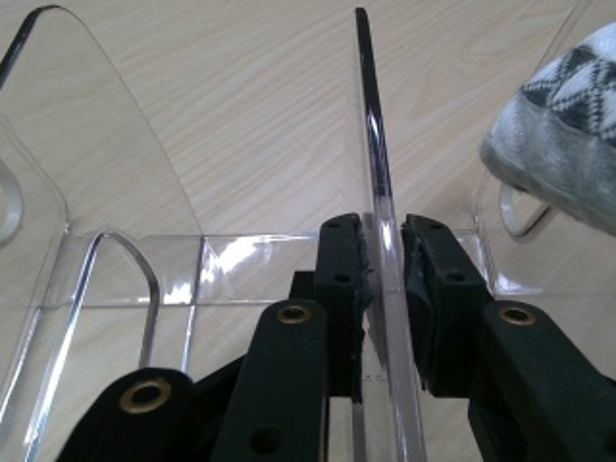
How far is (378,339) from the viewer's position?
7.4 cm

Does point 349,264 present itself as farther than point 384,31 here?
No

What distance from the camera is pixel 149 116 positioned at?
293 millimetres

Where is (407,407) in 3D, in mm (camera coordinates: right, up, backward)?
(15, -26, -61)

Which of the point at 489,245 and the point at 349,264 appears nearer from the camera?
the point at 349,264

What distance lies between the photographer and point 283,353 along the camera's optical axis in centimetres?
6.4

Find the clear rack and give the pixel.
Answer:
[376, 145]

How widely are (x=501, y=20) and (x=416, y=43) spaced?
8.4 centimetres

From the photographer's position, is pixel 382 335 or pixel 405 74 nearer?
pixel 382 335

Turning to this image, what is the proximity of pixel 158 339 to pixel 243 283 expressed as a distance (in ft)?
0.159

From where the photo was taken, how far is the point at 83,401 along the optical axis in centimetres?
19.7

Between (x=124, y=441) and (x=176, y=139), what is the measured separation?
25.0 cm

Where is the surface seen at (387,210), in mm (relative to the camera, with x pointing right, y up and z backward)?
(16, 4, -84)

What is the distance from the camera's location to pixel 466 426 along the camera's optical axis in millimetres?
181

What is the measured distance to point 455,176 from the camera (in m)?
0.256

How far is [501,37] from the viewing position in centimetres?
32.8

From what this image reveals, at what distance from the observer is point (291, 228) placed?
0.791ft
